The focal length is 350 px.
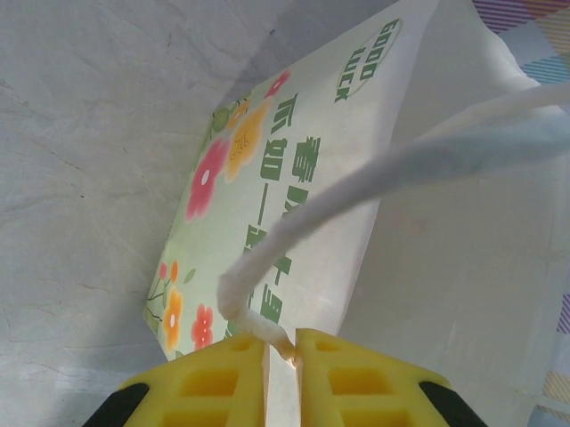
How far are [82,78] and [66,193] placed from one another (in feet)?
0.316

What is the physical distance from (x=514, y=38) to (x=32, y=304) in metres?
0.714

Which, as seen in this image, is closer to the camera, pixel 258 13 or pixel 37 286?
pixel 37 286

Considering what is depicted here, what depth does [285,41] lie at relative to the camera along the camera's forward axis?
38.3 cm

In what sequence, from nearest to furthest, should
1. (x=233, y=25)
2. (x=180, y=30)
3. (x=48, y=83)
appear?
(x=48, y=83), (x=180, y=30), (x=233, y=25)

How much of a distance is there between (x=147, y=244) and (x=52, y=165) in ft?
0.330

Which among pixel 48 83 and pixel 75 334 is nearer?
pixel 48 83

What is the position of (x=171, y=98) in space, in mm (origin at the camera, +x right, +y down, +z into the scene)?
(-101, -109, 325)

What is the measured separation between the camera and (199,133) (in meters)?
0.341

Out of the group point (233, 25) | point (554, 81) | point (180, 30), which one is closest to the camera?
point (180, 30)

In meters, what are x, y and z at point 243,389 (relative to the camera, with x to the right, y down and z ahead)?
(-0.007, 0.031, 0.062)

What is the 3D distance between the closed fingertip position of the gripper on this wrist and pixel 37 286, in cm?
27.4

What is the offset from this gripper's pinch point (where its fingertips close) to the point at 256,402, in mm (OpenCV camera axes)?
(-5, -3, -34)

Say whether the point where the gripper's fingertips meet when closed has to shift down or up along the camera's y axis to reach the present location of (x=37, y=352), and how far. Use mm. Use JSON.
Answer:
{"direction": "down", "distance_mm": 79}

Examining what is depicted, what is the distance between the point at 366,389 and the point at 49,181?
0.299m

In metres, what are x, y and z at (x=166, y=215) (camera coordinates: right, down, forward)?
(-0.107, 0.001, 0.331)

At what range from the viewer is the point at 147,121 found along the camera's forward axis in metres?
0.316

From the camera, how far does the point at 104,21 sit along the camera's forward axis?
0.292 m

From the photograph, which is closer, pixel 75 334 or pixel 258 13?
pixel 75 334

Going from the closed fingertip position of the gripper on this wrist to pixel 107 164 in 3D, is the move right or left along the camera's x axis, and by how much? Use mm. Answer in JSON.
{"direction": "left", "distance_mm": 151}

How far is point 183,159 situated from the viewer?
33.5 centimetres

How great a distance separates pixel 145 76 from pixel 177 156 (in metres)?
0.076

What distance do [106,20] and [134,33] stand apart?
2.3 cm

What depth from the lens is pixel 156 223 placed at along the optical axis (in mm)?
326

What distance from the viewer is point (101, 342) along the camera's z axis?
0.309 meters

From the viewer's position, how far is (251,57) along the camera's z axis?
1.192 ft

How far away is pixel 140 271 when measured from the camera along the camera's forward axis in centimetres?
32.2
